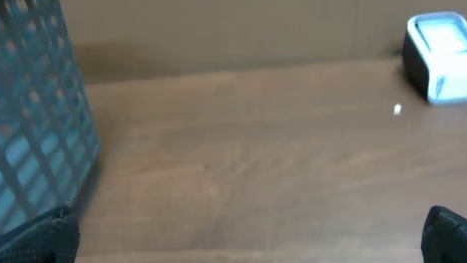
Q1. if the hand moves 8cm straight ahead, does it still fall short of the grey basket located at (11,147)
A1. yes

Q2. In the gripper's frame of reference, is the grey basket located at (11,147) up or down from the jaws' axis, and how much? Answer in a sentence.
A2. The gripper should go 6.2cm down.

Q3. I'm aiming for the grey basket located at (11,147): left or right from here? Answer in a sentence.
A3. Pretty sure it's left.

